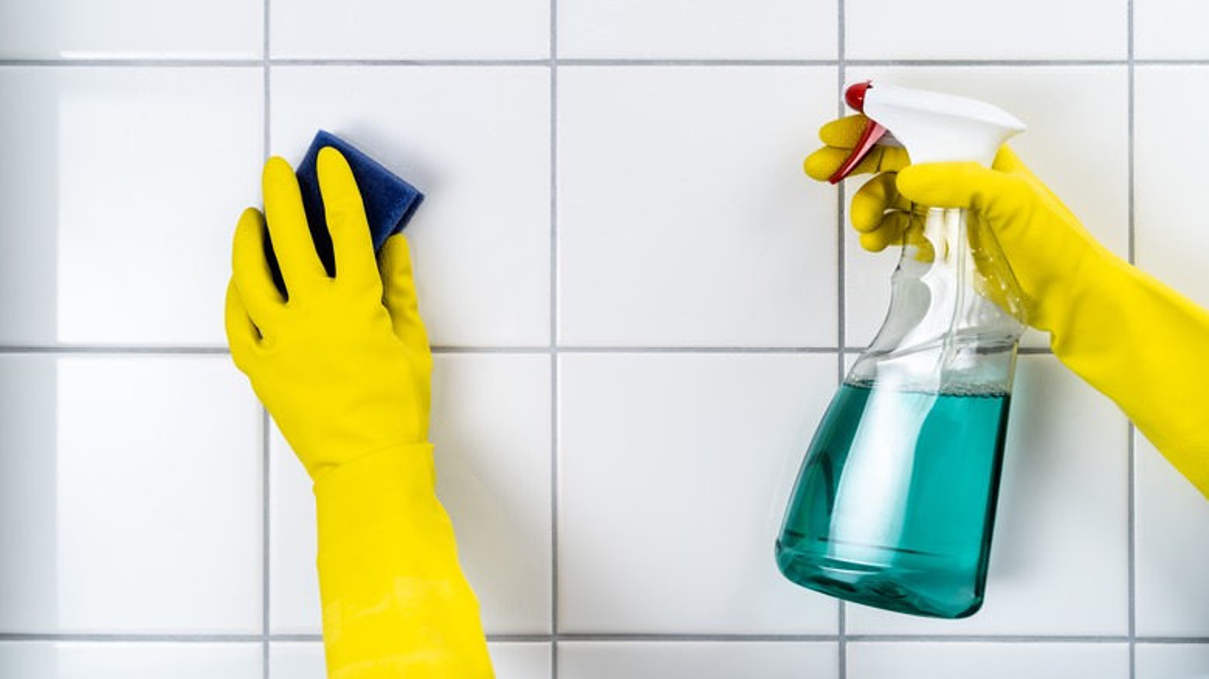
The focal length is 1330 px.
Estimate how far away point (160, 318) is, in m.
0.751
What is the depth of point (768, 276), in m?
0.747
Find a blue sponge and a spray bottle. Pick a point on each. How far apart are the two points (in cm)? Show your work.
Blue sponge: at (374, 196), depth ≈ 71.7 cm
Spray bottle: at (916, 394), depth ≈ 66.3 cm
Gap in the image plane ≈ 30.0 cm
Depth gap = 71.7 - 66.3 = 5.4 cm
Distance = sqrt(gap in the image plane^2 + depth gap^2) = sqrt(30.0^2 + 5.4^2) = 30.5 cm
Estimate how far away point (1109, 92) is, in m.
0.743
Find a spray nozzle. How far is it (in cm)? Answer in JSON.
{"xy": [926, 126], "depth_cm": 65.0}
